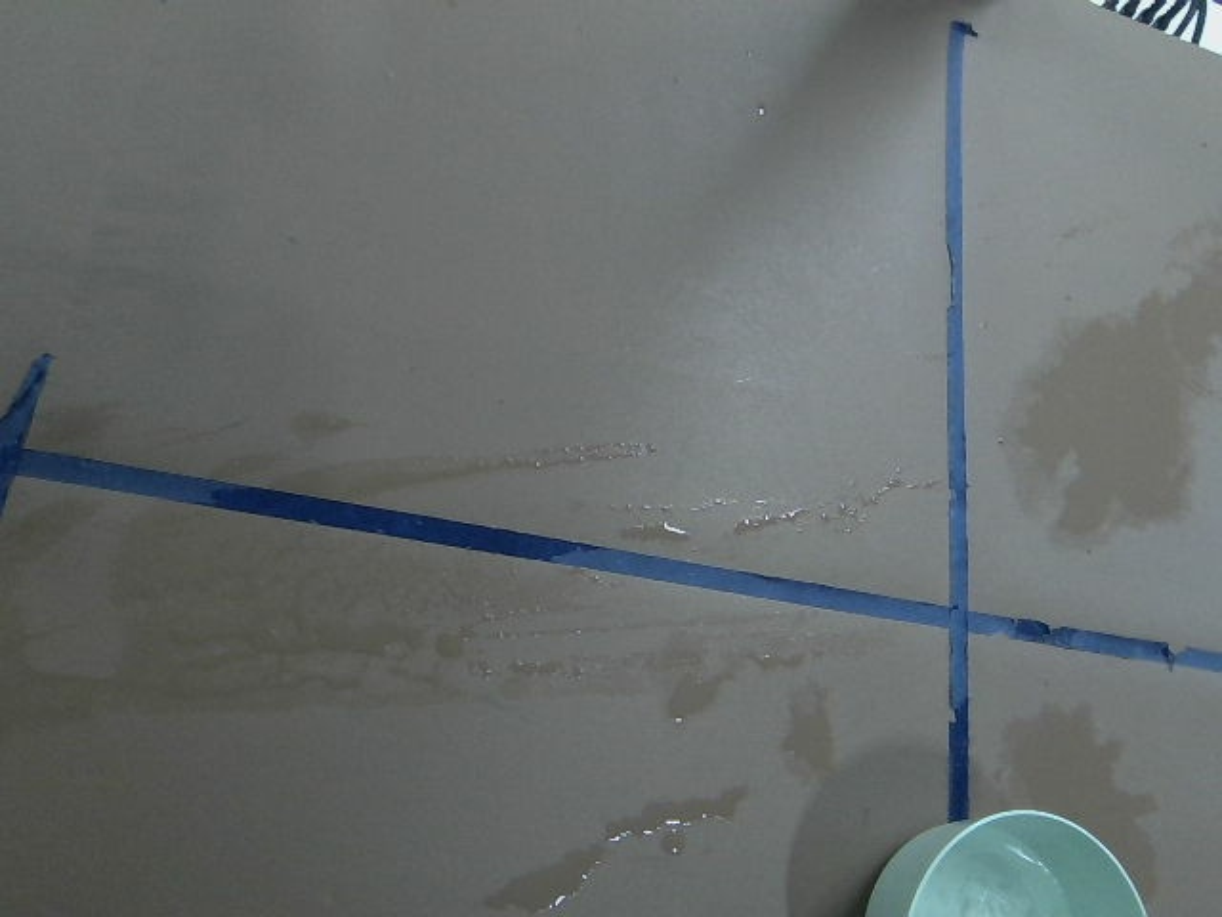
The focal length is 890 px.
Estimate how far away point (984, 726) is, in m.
0.404
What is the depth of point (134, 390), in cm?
32.9
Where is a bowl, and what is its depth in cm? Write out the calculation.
Pixel: (1007, 864)
Edges: (888, 863), (1119, 863)
Size in pixels = 1119 - 888 = 231 px
Real size ~ 9.3 cm
Depth = focal length * real size / size in pixels = 890 * 9.3 / 231 = 35.8 cm
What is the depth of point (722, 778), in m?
0.362
